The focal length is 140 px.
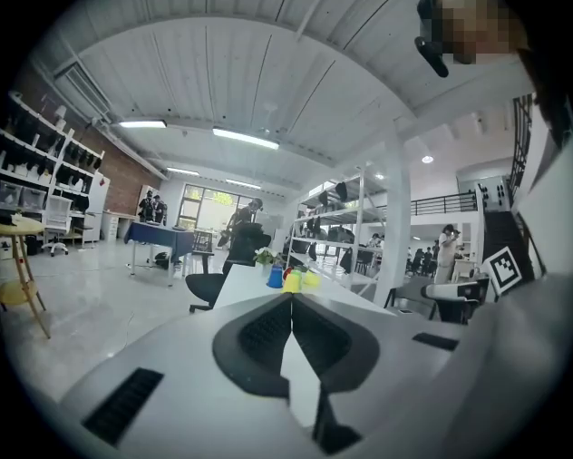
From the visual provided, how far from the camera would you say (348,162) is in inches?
98.21

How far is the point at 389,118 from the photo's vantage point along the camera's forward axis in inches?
54.99

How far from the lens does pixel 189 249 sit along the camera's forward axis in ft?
6.413

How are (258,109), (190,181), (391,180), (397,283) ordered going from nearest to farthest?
(397,283) → (391,180) → (258,109) → (190,181)

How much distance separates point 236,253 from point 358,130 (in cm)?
267.3

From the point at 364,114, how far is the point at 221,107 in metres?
2.316

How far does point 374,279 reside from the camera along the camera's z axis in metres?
1.485

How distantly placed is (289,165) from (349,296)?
3.619 m

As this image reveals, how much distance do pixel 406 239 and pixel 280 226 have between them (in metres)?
4.910

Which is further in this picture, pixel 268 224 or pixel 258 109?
pixel 268 224

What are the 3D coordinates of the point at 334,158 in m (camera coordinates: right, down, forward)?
(1.088, -1.639, 2.838)

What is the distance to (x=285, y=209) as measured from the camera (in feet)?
18.749

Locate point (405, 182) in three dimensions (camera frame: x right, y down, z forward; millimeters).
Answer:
(1508, -591, 1351)

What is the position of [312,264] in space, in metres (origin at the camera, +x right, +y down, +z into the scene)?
(0.418, 0.570, 2.169)

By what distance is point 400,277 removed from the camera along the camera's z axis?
1289 millimetres

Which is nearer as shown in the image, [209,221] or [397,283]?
[397,283]

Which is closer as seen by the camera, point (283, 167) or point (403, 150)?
point (403, 150)

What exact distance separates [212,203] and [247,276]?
499.1 centimetres

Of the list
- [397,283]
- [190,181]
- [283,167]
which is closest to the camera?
[397,283]

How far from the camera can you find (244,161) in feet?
11.806

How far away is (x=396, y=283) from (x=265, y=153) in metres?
3.607

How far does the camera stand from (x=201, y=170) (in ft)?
14.015

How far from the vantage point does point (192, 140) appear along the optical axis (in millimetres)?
2656
